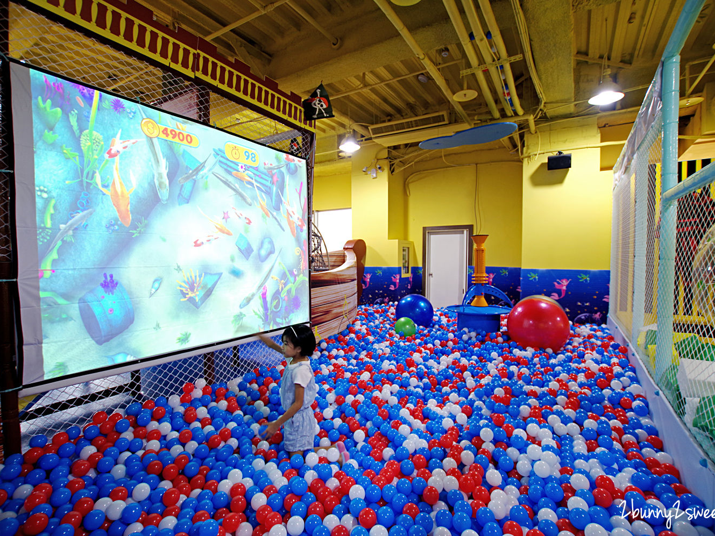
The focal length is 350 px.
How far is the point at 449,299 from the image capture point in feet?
24.0

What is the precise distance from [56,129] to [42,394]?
184cm

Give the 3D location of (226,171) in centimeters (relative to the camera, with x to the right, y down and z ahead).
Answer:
(-100, -73, 268)

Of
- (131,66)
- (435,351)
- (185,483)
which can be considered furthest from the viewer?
(435,351)

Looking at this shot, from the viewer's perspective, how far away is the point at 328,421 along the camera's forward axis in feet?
7.84

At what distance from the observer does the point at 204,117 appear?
8.89ft

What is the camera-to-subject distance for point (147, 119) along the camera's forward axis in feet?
7.21

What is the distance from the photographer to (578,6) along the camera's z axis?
10.6 ft

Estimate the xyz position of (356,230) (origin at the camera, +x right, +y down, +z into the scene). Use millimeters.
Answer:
(-19, -799, 7623)

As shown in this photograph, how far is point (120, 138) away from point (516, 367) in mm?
3593

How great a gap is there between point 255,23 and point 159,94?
1.90m

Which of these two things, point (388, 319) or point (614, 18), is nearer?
point (614, 18)

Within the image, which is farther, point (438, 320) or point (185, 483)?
point (438, 320)

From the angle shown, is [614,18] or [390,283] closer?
[614,18]

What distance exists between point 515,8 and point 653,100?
143cm

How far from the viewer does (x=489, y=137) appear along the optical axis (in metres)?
4.13

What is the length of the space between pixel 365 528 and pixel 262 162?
8.68ft

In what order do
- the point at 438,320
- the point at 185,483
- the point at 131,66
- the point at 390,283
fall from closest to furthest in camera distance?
1. the point at 185,483
2. the point at 131,66
3. the point at 438,320
4. the point at 390,283

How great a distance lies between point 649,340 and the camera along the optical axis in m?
2.75

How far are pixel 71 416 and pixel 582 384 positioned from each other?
3.68 metres

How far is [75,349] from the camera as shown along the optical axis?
1.88 meters

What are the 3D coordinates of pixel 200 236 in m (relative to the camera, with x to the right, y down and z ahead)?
(-1.12, -0.23, 2.49)

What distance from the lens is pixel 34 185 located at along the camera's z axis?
5.70ft
